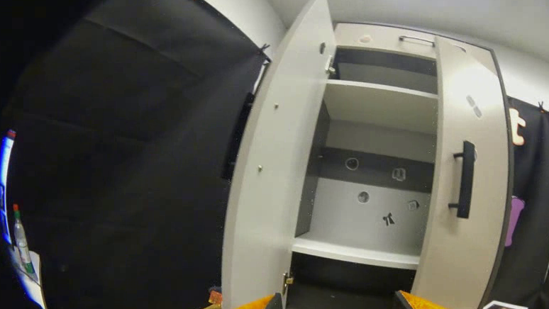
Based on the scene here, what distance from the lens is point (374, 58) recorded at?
55.4cm

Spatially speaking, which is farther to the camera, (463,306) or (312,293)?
(312,293)

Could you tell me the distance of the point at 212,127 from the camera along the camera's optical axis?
3.418 ft

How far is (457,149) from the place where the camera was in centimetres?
31.8

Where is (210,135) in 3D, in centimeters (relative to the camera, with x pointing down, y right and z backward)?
(-10.7, -30.2, -103.7)

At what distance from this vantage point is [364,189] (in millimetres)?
659

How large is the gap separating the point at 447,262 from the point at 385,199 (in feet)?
1.20

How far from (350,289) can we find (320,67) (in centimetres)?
70.5

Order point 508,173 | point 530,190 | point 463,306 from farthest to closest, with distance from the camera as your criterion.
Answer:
point 530,190
point 508,173
point 463,306

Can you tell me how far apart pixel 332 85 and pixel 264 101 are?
0.33m

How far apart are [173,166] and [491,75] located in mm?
1096

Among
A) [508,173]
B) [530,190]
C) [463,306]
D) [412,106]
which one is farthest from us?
[530,190]

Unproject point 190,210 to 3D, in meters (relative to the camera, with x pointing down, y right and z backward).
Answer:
(0.249, -0.384, -0.940)

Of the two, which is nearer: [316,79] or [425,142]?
[316,79]

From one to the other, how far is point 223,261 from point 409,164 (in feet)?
2.09

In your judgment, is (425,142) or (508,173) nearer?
(508,173)

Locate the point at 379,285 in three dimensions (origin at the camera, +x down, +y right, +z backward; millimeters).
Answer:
(466, 306, -551)

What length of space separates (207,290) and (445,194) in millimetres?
1185

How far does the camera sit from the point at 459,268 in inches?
10.42

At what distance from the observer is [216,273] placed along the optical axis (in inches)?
41.98

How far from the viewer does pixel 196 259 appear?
94.2cm

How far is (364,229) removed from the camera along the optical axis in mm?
633

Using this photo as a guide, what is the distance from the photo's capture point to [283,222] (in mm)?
368
